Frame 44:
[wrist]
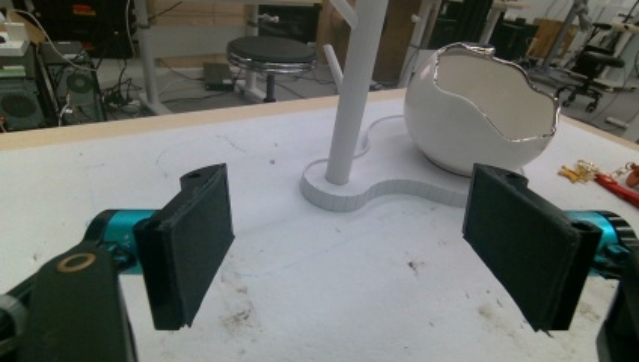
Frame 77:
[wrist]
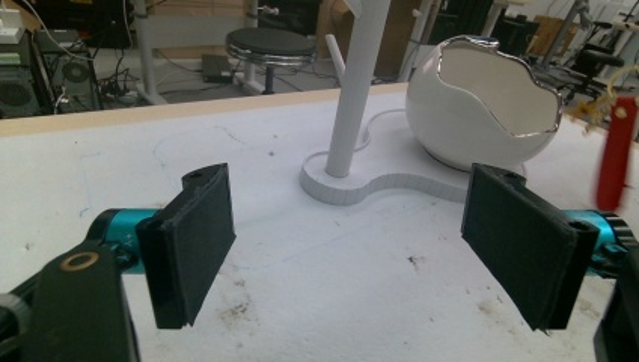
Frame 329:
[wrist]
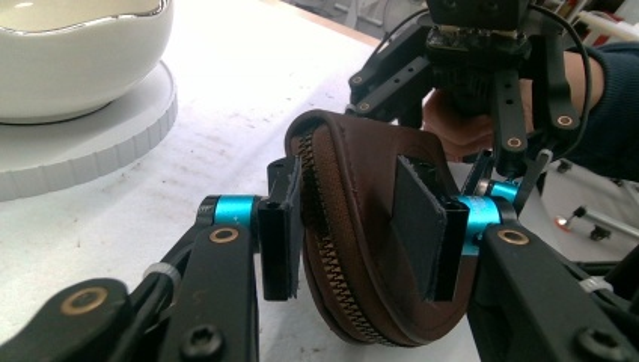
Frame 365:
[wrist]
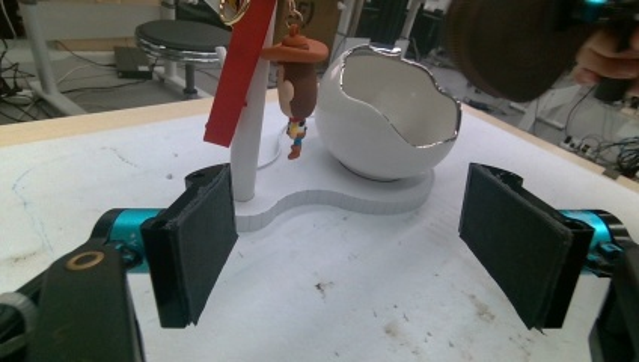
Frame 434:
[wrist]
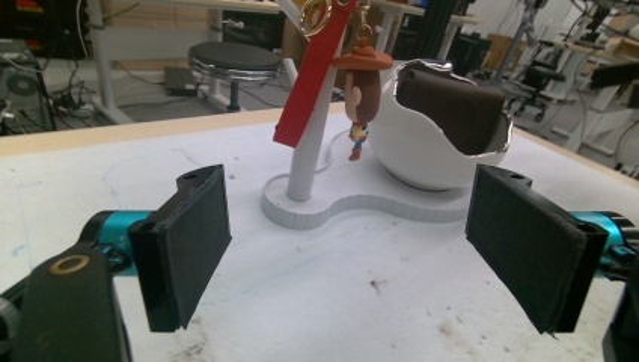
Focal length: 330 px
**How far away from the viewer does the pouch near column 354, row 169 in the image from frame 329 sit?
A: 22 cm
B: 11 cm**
B

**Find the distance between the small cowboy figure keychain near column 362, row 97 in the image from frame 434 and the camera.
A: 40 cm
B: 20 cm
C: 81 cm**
B

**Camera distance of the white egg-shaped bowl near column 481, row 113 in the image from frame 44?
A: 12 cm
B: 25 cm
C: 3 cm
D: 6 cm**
B

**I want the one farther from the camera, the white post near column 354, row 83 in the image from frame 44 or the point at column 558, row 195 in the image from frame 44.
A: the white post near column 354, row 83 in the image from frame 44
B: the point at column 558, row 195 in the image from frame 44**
B

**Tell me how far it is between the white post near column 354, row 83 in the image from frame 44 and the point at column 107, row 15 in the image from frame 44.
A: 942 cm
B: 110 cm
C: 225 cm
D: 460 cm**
C

